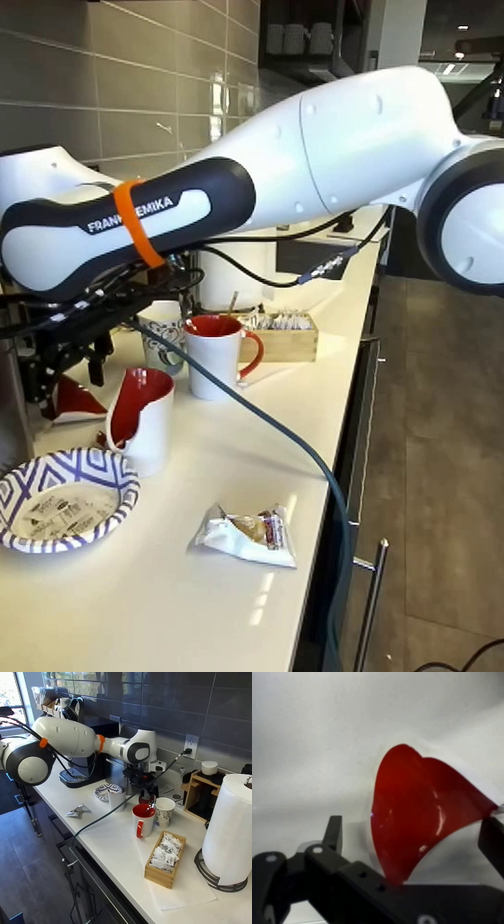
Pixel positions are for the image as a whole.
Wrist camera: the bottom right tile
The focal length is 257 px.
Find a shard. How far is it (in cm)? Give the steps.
Position in the image: (409, 808)
Edges: (384, 748), (446, 837)
Size in pixels = √((446 − 384)² + (837 − 748)²) = 108 px
True size ≈ 7.0 cm
Depth = focal length × true size ÷ size in pixels = 257 × 7.0 ÷ 108 = 16.7 cm
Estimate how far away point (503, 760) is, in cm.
16.1
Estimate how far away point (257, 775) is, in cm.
17.7
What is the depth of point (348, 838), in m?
0.19
